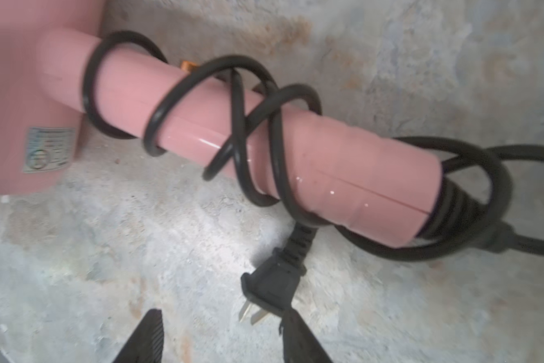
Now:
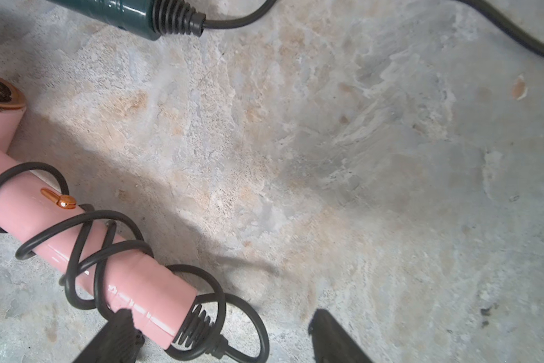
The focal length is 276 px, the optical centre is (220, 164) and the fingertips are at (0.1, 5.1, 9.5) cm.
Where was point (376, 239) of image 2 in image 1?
out of view
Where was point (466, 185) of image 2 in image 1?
out of view
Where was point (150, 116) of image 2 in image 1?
[310, 58]
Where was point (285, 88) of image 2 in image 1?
out of view
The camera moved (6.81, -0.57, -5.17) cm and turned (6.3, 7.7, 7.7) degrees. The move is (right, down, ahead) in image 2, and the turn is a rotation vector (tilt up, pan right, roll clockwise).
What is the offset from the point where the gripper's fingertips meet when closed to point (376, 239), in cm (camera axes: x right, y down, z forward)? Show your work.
Match in image 1: out of view, so can't triangulate
Estimated depth ≈ 16.6 cm
Right of the camera ≈ 9.4 cm
Down from the camera ≈ 4.2 cm
From the fingertips = (right, down, depth) − fingertips = (9.4, 4.2, 16.6) − (0.1, 5.1, 9.5) = (9.3, -0.9, 7.1) cm
If I closed now, would that point be between the fingertips? no
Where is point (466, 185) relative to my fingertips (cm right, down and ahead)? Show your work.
Match in image 1: out of view, so can't triangulate
Estimated depth ≈ 15.5 cm
Right of the camera = (x − centre x) × depth / focal length = (466 − 220) × 15.5 / 276 = 13.8 cm
Down from the camera = (y − centre y) × depth / focal length = (185 − 164) × 15.5 / 276 = 1.2 cm
From the fingertips = (right, down, depth) − fingertips = (13.8, 1.2, 15.5) − (0.1, 5.1, 9.5) = (13.7, -3.9, 6.0) cm
If I closed now, would that point be between the fingertips? no
